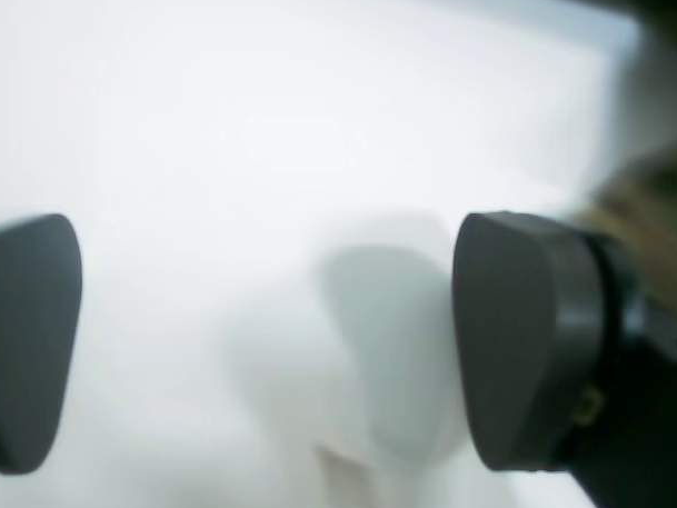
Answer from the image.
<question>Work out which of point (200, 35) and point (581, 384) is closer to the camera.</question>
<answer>point (581, 384)</answer>
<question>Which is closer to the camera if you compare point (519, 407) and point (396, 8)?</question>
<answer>point (519, 407)</answer>
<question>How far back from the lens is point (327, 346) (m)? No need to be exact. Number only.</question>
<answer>0.12</answer>
